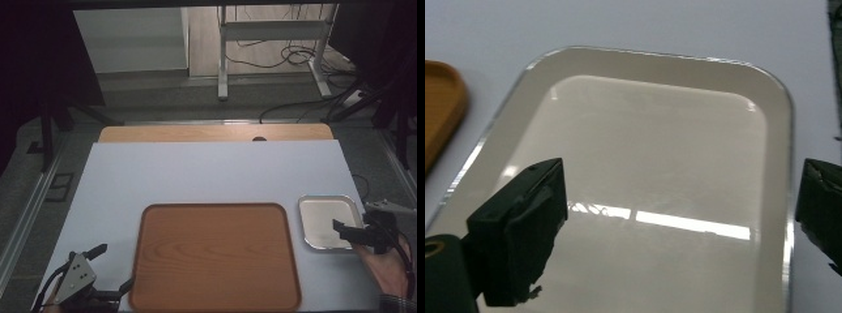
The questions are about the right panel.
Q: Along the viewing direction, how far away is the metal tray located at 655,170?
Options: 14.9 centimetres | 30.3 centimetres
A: 14.9 centimetres
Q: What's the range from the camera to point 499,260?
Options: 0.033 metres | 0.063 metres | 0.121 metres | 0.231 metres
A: 0.063 metres
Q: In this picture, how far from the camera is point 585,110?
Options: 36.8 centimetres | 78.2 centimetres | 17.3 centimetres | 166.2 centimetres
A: 17.3 centimetres
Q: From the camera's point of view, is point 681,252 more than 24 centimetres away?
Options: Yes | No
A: No
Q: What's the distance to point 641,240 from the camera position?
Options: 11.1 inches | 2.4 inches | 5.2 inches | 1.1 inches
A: 5.2 inches
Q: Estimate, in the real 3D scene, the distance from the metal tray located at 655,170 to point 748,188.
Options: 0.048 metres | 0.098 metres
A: 0.048 metres
